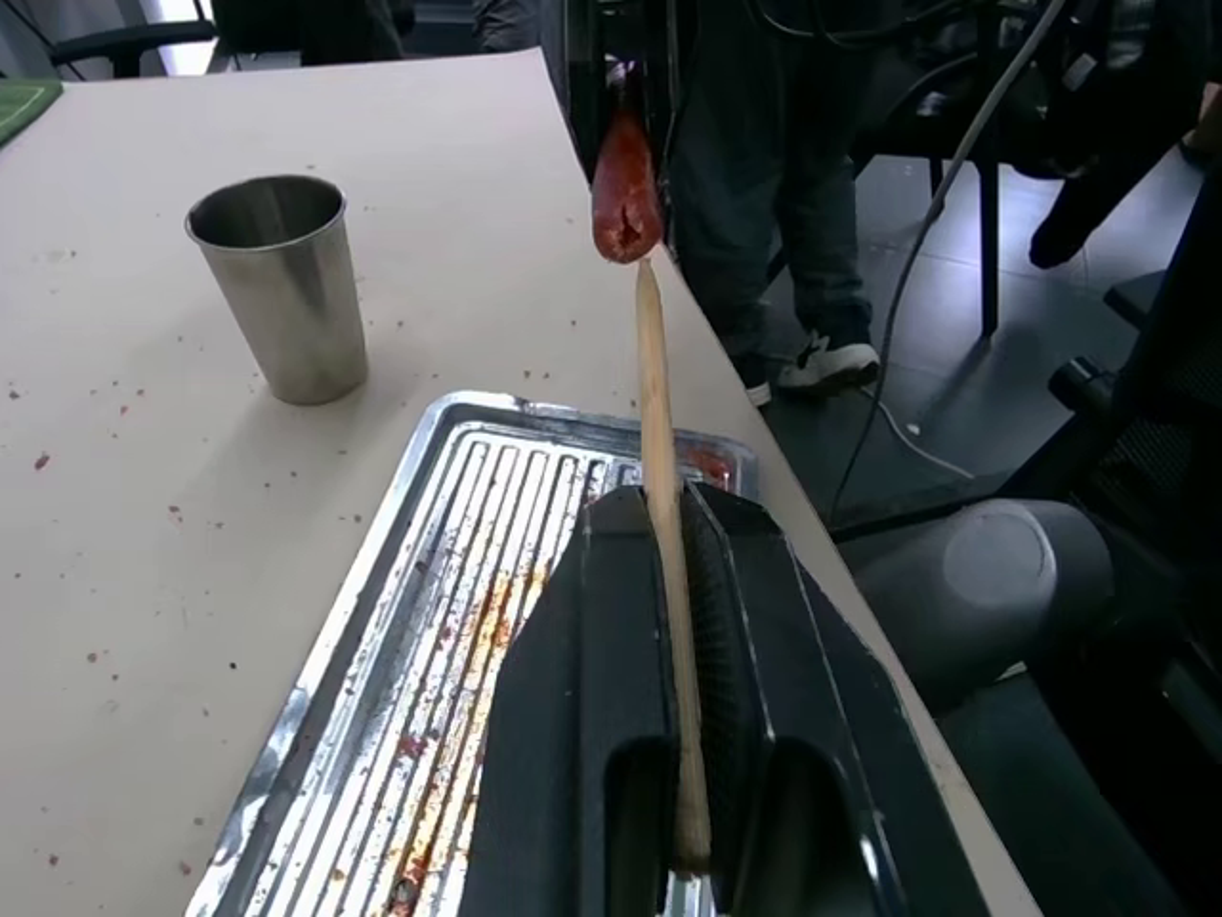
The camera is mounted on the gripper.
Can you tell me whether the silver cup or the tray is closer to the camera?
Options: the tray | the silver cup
the tray
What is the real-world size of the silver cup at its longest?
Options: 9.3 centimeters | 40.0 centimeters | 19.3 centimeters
9.3 centimeters
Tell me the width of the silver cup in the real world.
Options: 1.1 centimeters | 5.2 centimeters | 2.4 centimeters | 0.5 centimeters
5.2 centimeters
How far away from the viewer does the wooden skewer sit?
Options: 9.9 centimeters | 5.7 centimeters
9.9 centimeters
